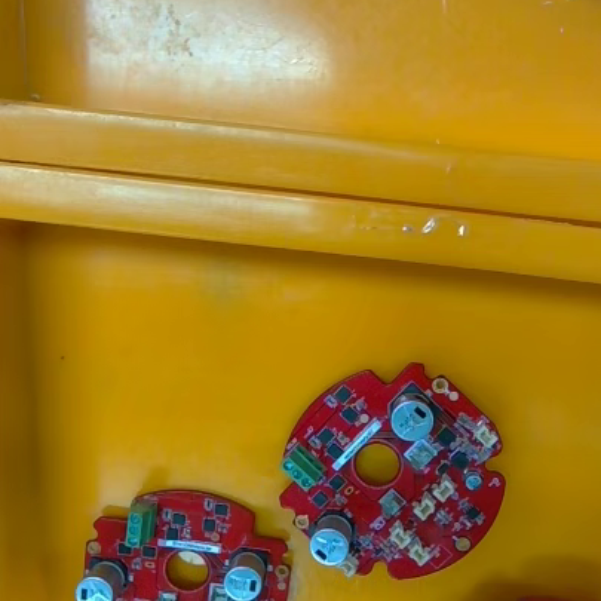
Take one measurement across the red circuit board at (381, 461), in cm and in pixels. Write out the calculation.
Physical size: about 9.1 cm
Edges: (318, 398), (469, 549)
Size in the image = sqrt((469 - 318)^2 + (549 - 398)^2) = 214 px
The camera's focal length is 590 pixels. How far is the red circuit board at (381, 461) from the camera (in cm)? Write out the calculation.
Depth = focal length * physical size / size in the image = 590 * 9.1 / 214 = 25.1 cm
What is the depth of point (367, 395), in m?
0.239
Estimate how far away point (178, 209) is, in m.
0.162
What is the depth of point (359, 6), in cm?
20.1
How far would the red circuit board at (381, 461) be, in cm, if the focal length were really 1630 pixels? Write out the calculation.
Depth = focal length * physical size / size in the image = 1630 * 9.1 / 214 = 69.3 cm
